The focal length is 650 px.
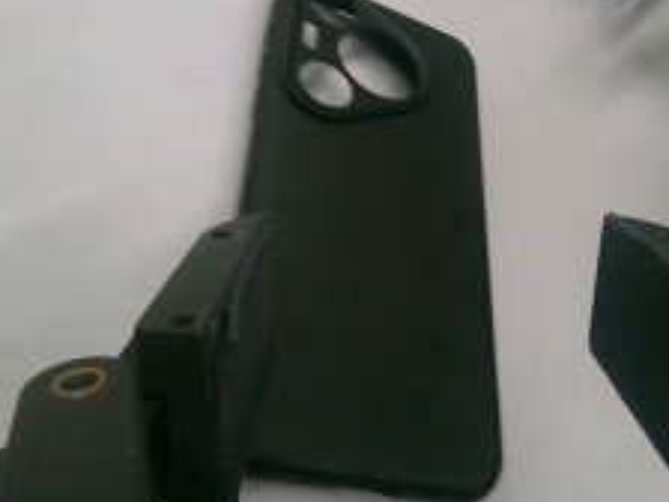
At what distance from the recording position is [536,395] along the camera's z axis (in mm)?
193

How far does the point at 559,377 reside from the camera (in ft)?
0.655

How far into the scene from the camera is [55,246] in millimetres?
154

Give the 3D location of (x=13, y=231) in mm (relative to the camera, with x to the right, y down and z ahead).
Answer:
(-73, -4, 151)

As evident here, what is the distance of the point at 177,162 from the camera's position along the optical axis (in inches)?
7.01

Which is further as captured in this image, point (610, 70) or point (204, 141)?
point (610, 70)

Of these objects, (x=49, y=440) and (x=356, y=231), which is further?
(x=356, y=231)

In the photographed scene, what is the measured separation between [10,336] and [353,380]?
0.077 meters

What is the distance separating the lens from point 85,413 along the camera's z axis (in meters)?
0.067

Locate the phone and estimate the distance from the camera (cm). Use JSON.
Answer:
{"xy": [380, 240], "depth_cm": 18.1}

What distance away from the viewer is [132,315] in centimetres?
15.4

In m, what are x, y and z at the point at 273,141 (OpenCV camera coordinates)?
(-0.017, -0.030, 0.181)

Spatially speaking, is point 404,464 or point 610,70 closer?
point 404,464

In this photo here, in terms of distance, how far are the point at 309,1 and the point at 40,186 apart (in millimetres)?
106

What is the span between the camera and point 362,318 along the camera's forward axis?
0.167m

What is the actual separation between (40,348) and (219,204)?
5.8 cm

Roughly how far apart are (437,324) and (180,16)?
12.2 cm

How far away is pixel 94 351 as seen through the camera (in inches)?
5.76
